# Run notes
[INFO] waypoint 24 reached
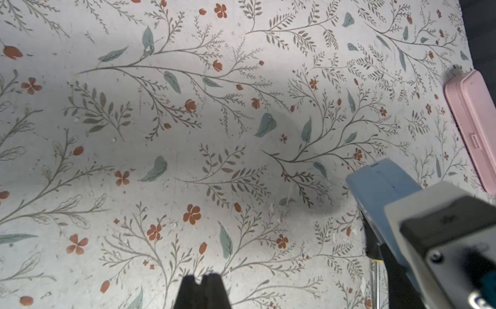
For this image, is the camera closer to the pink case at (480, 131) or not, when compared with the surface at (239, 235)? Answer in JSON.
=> {"answer": false}
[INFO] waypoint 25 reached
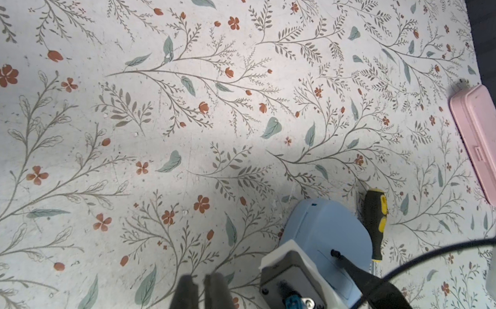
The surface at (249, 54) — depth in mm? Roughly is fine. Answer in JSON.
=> {"answer_mm": 313}
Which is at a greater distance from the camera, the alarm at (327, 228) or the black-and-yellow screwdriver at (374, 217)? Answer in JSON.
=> {"answer": "black-and-yellow screwdriver"}
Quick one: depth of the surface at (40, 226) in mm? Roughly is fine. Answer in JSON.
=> {"answer_mm": 179}
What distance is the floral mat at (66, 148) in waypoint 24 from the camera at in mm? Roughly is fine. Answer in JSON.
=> {"answer_mm": 175}
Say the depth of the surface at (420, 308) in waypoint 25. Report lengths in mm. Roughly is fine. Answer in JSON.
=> {"answer_mm": 425}
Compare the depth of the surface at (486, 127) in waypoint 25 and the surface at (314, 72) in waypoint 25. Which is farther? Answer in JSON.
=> {"answer": "surface at (486, 127) in waypoint 25"}
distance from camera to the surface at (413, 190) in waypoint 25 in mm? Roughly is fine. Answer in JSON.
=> {"answer_mm": 454}
